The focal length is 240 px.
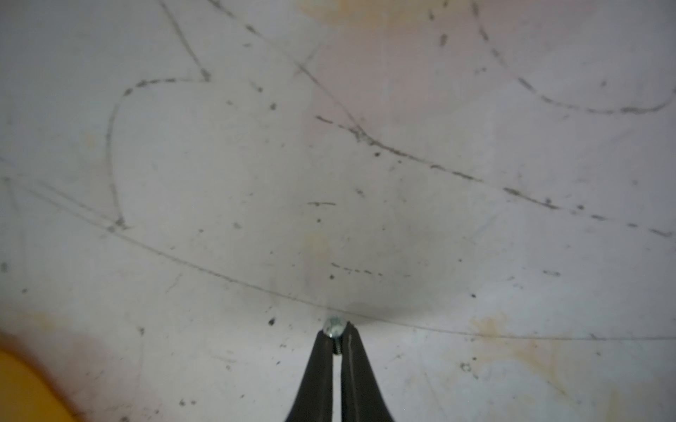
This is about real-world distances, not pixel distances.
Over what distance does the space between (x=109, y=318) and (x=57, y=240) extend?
0.142 ft

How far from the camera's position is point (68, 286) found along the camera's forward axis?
12.0cm

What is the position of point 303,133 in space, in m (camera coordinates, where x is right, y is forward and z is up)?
(-0.012, 0.093, 0.027)

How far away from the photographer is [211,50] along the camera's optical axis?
89 mm

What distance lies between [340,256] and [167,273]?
0.08m

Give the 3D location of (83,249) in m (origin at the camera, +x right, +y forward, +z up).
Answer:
(-0.122, 0.115, -0.019)

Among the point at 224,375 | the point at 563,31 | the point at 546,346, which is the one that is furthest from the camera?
the point at 224,375

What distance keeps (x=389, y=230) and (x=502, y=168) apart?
4.7 cm

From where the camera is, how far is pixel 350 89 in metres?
0.09

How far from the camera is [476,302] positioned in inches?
3.96

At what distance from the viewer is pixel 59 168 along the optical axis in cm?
10.7

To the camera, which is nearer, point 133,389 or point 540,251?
point 540,251

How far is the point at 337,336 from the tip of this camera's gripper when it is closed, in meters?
0.01

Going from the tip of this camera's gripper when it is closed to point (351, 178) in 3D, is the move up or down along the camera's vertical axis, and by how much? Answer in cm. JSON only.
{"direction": "up", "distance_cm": 6.1}

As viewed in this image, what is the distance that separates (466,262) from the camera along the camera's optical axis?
3.83 inches

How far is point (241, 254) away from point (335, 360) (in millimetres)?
65

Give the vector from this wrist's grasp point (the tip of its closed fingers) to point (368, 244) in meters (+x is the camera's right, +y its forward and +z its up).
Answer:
(0.014, 0.005, 0.036)

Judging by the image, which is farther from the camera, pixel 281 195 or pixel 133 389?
pixel 133 389

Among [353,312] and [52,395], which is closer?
[353,312]

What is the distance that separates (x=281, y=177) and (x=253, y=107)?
0.089ft

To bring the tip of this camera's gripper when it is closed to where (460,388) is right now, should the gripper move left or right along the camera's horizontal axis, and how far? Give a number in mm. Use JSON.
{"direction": "right", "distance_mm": 58}

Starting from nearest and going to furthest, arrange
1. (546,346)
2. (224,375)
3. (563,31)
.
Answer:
(563,31) < (546,346) < (224,375)

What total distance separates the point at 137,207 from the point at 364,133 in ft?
0.34

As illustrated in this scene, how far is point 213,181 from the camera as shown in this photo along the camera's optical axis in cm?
10.1

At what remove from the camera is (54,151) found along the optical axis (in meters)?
0.10

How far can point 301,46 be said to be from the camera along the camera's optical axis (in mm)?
86

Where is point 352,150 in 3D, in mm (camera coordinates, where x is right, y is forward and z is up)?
(7, 92, 20)
